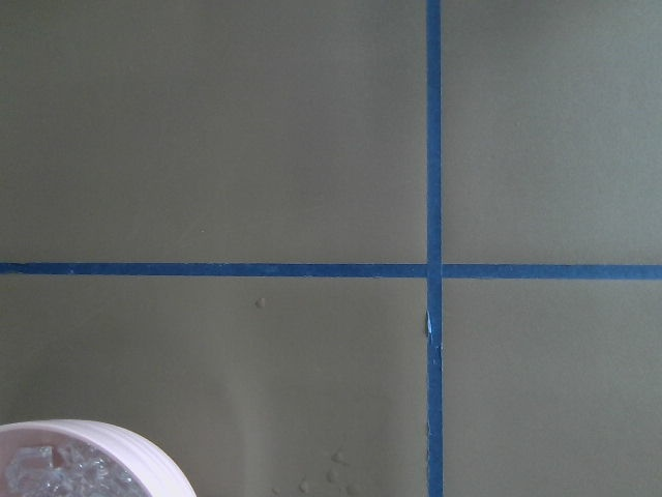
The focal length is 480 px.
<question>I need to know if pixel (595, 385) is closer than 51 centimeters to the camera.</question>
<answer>Yes.</answer>
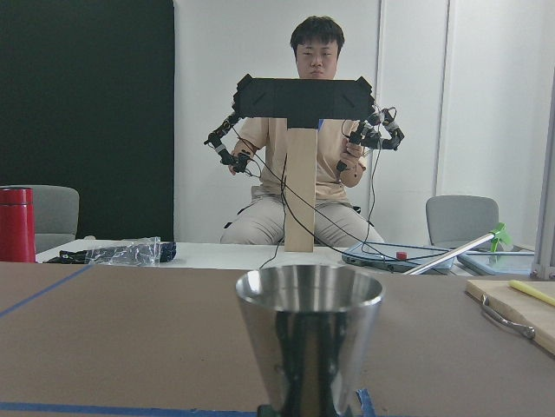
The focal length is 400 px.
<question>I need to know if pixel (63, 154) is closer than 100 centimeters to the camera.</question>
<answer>No.</answer>
